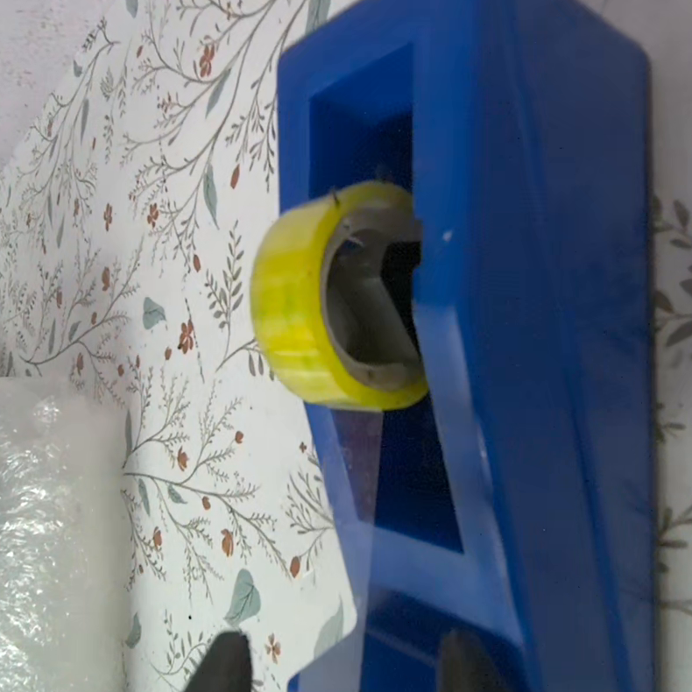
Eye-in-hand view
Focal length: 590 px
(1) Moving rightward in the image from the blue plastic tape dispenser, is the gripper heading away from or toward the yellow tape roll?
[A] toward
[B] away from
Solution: B
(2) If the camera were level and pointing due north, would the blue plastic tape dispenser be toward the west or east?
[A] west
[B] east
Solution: B
